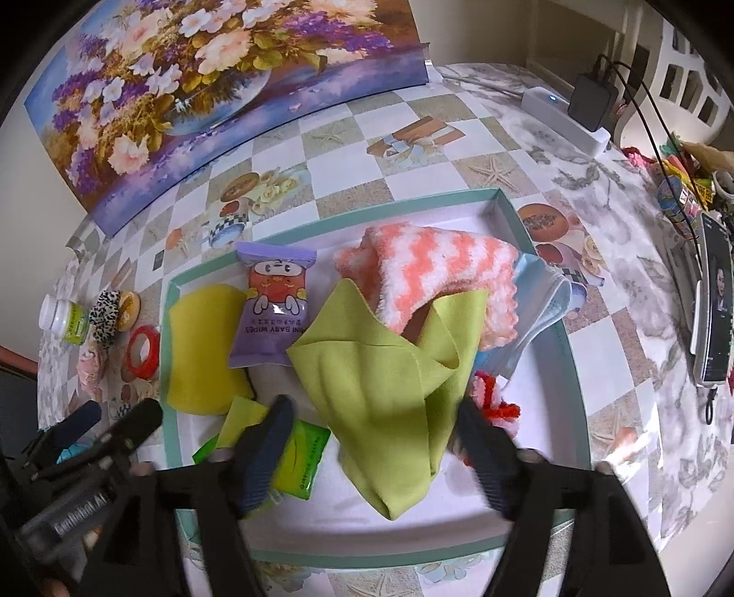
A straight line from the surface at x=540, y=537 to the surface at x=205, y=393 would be 0.200 m long.
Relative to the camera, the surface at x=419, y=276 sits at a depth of 0.122 m.
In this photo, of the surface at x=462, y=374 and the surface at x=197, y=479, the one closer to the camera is the surface at x=197, y=479.
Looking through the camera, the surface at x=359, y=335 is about 0.134 m away.
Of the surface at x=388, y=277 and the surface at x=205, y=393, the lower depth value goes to the surface at x=388, y=277.
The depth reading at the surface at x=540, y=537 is 0.040 m.
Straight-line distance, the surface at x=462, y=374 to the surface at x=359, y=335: 0.052 m.
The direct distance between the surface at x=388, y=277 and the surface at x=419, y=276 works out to 0.015 m.
